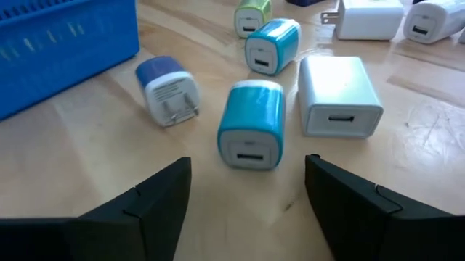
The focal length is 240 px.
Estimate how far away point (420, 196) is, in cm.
10.1
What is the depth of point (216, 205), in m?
0.10
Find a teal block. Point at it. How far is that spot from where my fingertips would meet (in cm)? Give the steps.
Where the fingertips would meet: at (254, 169), depth: about 10.9 cm
Teal block: at (250, 124), depth: about 9.8 cm
Ahead = object depth - fingertip depth = 9.8 - 10.9 = -1.1 cm
Right of the fingertips: about -0.3 cm
Down from the fingertips: about -2.1 cm
Total distance = sqrt(ahead^2 + right^2 + down^2) = sqrt((-1.1)^2 + (-0.3)^2 + (-2.1)^2) = 2.4 cm
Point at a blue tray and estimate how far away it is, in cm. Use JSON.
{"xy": [65, 43], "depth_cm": 16.6}
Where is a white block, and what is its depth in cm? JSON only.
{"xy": [338, 94], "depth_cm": 11.7}
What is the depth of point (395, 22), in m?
0.19
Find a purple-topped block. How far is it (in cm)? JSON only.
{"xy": [167, 86], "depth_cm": 12.8}
